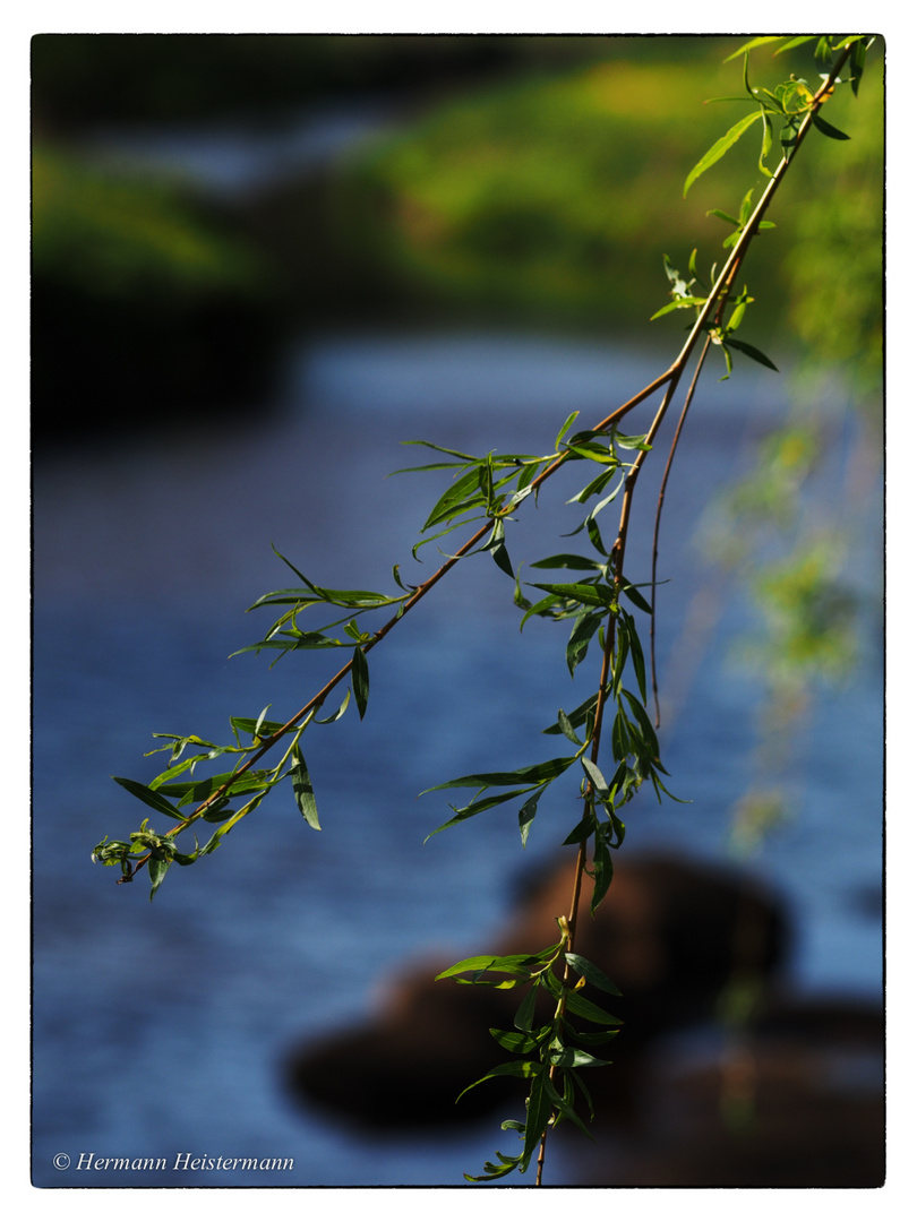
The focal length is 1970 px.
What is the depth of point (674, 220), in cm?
374.3
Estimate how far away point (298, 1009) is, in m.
3.721
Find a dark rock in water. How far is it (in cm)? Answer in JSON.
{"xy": [625, 940], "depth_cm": 391.5}
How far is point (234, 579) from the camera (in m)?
3.843
